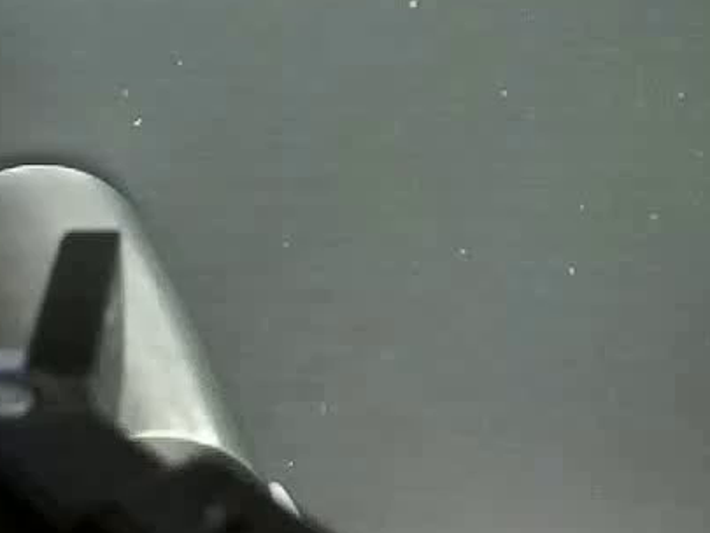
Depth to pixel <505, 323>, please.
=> 59.4 centimeters.
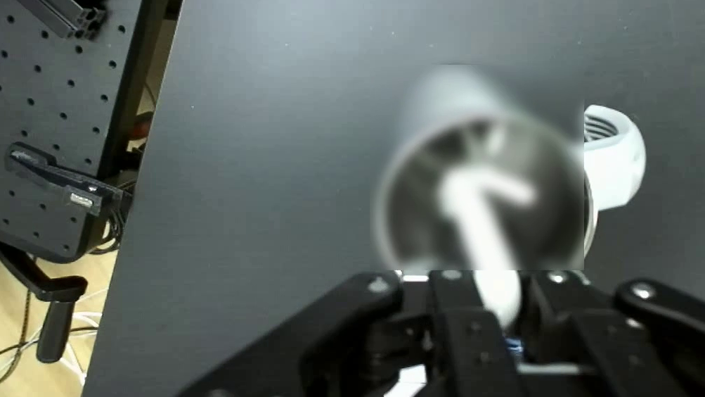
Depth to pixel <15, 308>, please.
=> 149.1 centimeters.
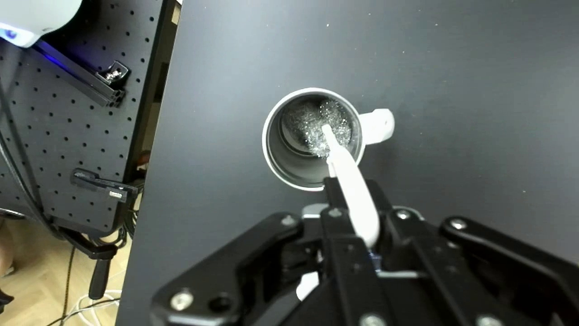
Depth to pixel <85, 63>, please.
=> 49.7 centimeters.
